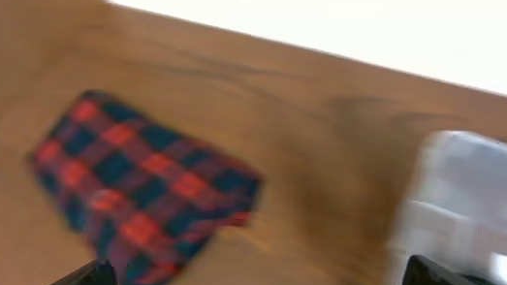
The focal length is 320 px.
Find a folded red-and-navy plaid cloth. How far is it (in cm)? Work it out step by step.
Position in the image: (143, 197)
Opposite edges: (75, 229), (190, 137)
Apparent span = sqrt((190 - 75)^2 + (229 - 137)^2) = 147 px
Physical span: about 18.9 cm
Distance from the camera = focal length * physical span / apparent span = 320 * 18.9 / 147 = 41.1 cm
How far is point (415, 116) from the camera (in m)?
0.46
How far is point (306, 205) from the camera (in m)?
0.41
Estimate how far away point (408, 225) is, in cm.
38.3
